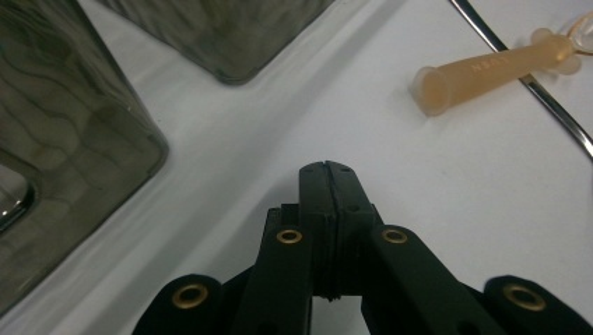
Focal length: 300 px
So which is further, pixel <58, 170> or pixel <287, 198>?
Given pixel <58, 170> and pixel <287, 198>, the farther one from the lens is pixel <287, 198>.
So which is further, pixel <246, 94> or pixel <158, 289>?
Given pixel <246, 94> and pixel <158, 289>, the farther one from the lens is pixel <246, 94>.
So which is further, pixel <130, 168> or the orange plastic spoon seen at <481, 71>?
Given pixel <130, 168> and the orange plastic spoon seen at <481, 71>, the farther one from the lens is the orange plastic spoon seen at <481, 71>.
